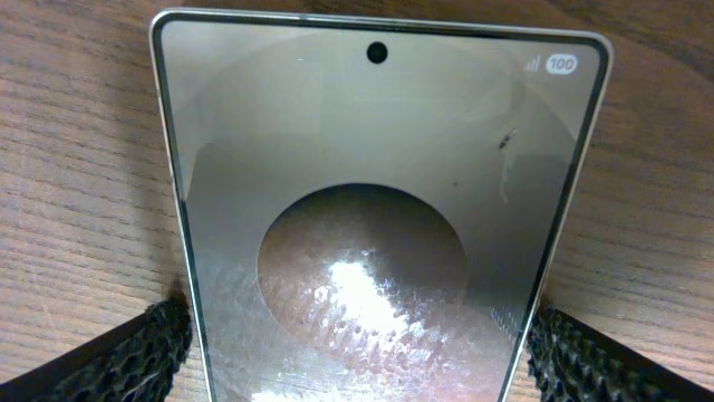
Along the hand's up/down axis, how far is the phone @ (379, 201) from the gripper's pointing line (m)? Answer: up: 0.041 m
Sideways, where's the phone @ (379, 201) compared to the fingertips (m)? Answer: right: 0.005 m
